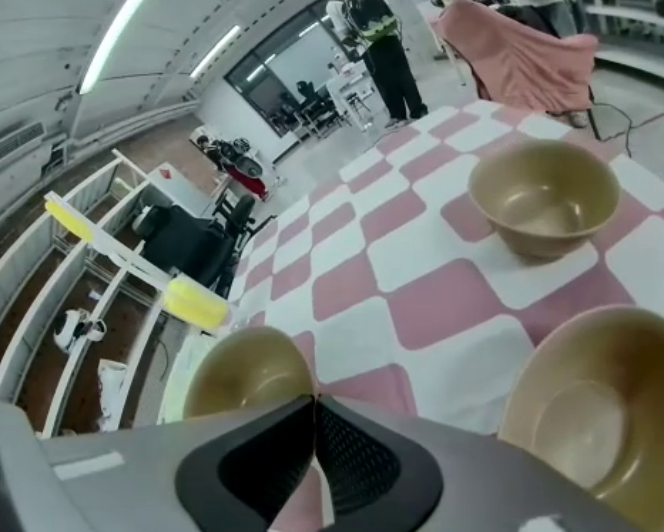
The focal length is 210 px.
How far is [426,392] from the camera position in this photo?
13.1 cm

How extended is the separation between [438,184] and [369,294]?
0.168m

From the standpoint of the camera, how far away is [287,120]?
15.310ft

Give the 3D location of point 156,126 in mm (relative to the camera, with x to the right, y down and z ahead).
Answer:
(-3300, -2820, 3058)

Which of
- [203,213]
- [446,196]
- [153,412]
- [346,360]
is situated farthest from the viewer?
[203,213]

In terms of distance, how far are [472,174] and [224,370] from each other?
25.3 centimetres

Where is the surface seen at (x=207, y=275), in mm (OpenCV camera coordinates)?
(-1016, 64, 1591)

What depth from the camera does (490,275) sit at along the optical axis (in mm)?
154

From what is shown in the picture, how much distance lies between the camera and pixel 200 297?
0.255 meters

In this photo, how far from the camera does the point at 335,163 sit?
260.7 cm

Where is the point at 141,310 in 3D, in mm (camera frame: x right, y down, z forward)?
(-2026, 422, 1771)

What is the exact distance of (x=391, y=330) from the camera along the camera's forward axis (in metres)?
0.180

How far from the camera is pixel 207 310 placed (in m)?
0.261

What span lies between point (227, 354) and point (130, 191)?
279.9 centimetres

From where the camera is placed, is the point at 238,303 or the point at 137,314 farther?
the point at 137,314

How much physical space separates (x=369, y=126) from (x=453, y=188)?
3.166m

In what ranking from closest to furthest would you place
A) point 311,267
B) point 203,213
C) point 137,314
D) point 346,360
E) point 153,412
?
point 346,360
point 311,267
point 153,412
point 137,314
point 203,213

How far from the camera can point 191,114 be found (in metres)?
4.136

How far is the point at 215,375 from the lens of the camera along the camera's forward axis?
132mm

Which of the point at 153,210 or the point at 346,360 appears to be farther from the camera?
the point at 153,210

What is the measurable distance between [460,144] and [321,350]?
1.114ft

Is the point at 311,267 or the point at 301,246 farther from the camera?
the point at 301,246

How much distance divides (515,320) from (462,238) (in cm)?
9.2
